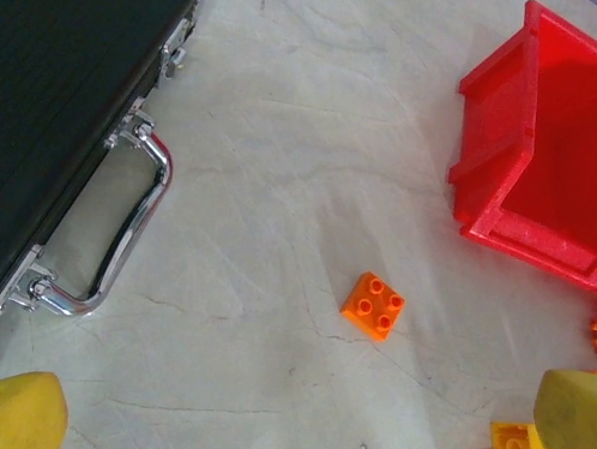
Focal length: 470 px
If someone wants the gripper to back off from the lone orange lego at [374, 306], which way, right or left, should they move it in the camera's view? left
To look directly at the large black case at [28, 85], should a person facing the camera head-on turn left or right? right
